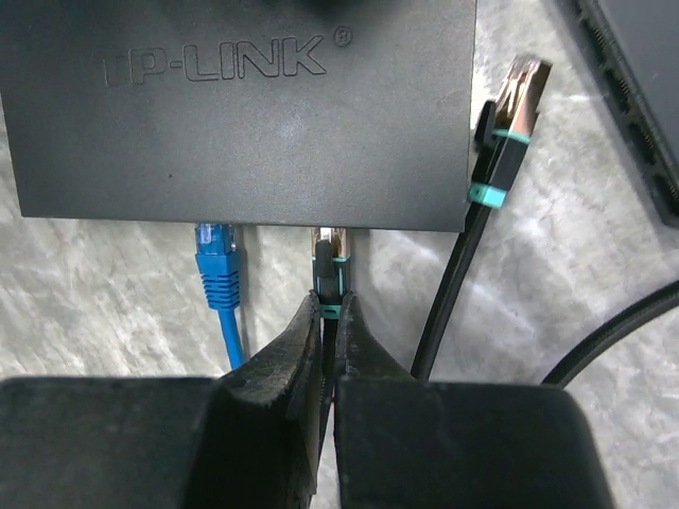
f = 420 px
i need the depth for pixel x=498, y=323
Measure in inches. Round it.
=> Roughly 6 in.
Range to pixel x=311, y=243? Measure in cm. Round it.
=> Roughly 16 cm.
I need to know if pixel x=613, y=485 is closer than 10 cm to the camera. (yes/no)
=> No.
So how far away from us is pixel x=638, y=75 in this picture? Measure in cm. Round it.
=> Roughly 10 cm.
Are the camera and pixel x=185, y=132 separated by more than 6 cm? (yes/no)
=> Yes.
